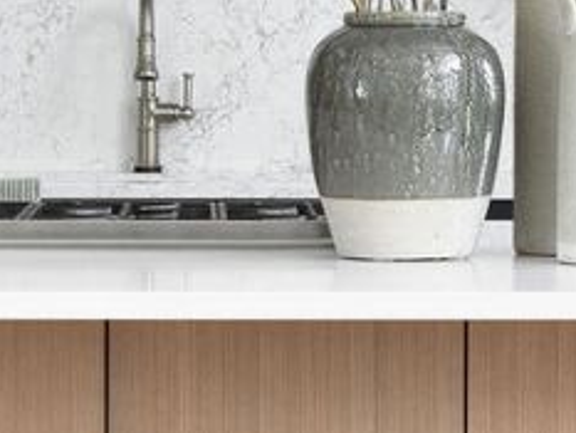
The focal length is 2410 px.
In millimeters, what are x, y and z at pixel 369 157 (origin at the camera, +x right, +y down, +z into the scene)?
(59, -44, 1791)

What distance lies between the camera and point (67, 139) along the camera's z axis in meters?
4.18

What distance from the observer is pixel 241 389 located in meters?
1.85

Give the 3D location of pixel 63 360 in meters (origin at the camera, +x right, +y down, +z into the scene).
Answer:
(-0.17, 0.11, 1.83)

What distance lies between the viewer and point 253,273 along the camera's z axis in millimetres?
1686

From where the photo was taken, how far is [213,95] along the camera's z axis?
13.7 ft

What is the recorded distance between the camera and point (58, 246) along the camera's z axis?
1.92 m

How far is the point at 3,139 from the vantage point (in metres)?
4.18

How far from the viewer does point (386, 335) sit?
6.07 feet

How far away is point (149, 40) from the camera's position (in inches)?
161

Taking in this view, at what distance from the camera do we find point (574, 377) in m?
1.85
